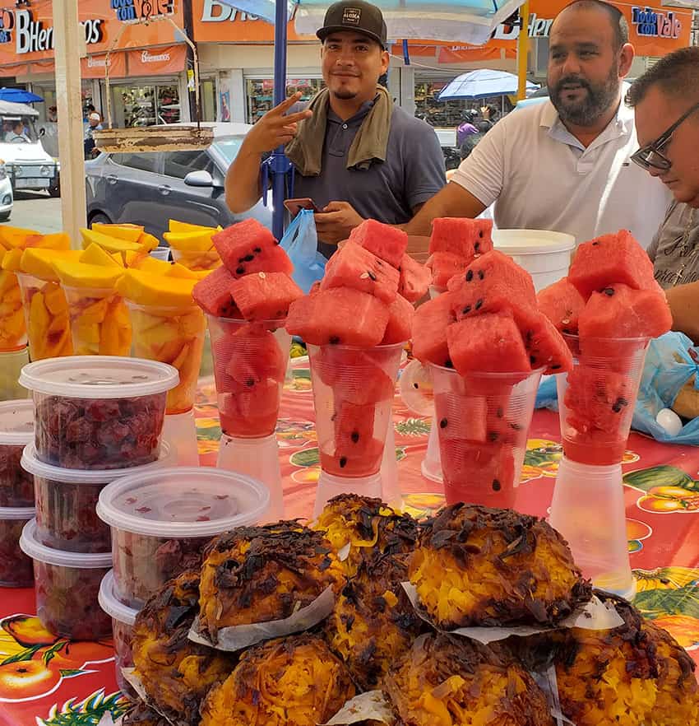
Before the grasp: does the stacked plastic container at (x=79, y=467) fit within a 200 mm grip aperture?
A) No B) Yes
B
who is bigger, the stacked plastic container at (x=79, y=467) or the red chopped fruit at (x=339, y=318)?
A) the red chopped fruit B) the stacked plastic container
B
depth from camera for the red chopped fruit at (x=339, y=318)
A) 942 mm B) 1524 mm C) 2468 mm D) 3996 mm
A
